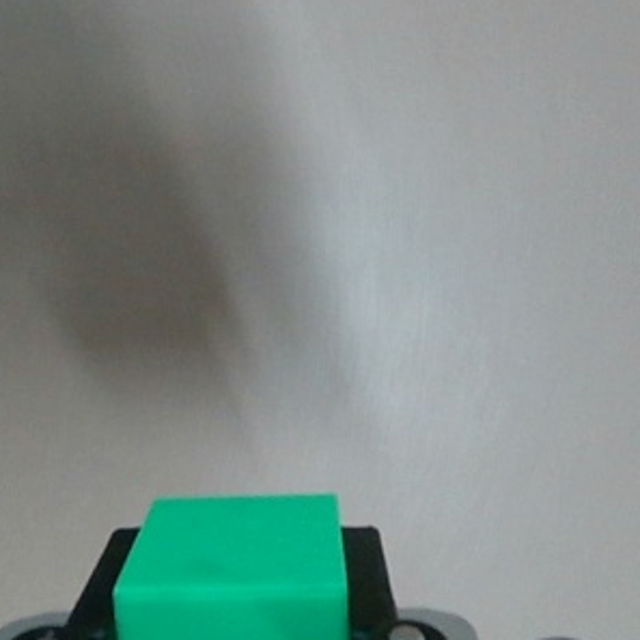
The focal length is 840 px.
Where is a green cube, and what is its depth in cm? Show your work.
Pixel: (231, 593)
Edges: (119, 638), (348, 638)
Apparent span = 348 - 119 = 229 px
Physical span ≈ 3.3 cm
Depth = focal length × physical span / apparent span = 840 × 3.3 / 229 = 12.1 cm
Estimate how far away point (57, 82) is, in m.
0.23
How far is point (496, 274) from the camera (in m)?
0.25
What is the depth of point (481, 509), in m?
0.26
